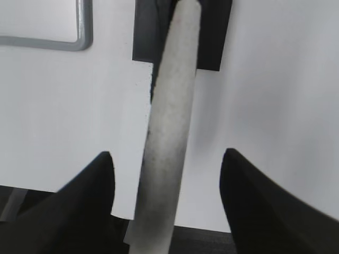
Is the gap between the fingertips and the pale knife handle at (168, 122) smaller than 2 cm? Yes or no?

No

